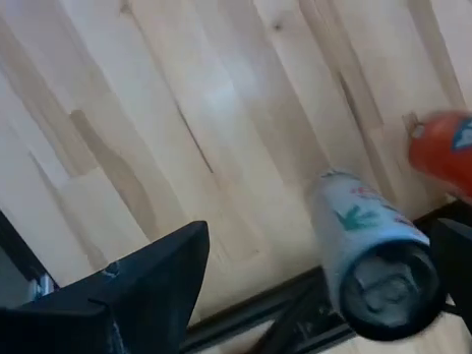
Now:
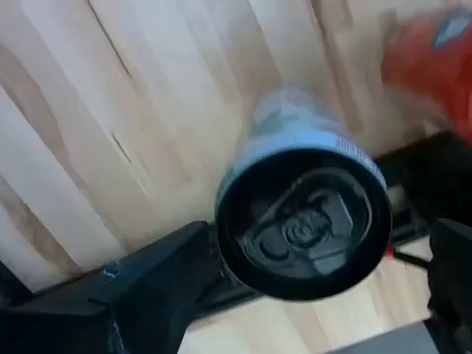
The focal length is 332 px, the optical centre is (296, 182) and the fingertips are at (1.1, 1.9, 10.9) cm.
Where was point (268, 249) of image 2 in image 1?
[369, 308]
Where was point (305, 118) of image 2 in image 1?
[382, 213]
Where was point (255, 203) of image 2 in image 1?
[362, 276]
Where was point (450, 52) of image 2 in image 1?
[467, 154]
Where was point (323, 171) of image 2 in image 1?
[405, 253]
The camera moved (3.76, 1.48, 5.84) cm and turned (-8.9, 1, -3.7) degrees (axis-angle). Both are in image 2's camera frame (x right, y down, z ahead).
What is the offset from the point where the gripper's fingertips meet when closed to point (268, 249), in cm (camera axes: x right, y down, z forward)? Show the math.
In image 1: (369, 308)
Lens distortion: small
Corrected for the turn = (369, 308) rotated by (8.9, -1, 3.7) degrees = (354, 256)
Disparity in x = 354 - 268 = 86 px
Pixels from centre = 354 - 296 = 58 px
Depth = (focal length * move right - pixels from centre * move ahead) / disparity = (332 * 3.76 - 58 * 5.84) / 86 = (1248.32 - 338.72) / 86 = 909.6 / 86 = 10.6 cm
Right of the camera = (x - centre x) * depth / focal length = (268 - 296) * 10.6 / 332 = -0.9 cm
Down from the camera = (y - centre y) * depth / focal length = (249 - 182) * 10.6 / 332 = 2.1 cm
From the fingertips = (right, down, depth) - fingertips = (-0.9, 2.1, 10.6) - (1.1, 1.9, 10.9) = (-2.0, 0.2, -0.3) cm
Between the fingers? yes
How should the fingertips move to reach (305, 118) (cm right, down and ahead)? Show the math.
In image 1: (382, 213)
Lens distortion: small
Corrected for the turn = (382, 213) rotated by (8.9, -1, 3.7) degrees = (375, 167)
Disparity in x = 375 - 305 = 70 px
Pixels from centre = 375 - 296 = 79 px
Depth = (focal length * move right - pixels from centre * move ahead) / disparity = (332 * 3.76 - 79 * 5.84) / 70 = (1248.32 - 461.36) / 70 = 786.96 / 70 = 11.2 cm
Right of the camera = (x - centre x) * depth / focal length = (305 - 296) * 11.2 / 332 = 0.3 cm
Down from the camera = (y - centre y) * depth / focal length = (118 - 182) * 11.2 / 332 = -2.2 cm
From the fingertips = (right, down, depth) - fingertips = (0.3, -2.2, 11.2) - (1.1, 1.9, 10.9) = (-0.8, -4.1, 0.3) cm
Between the fingers? no
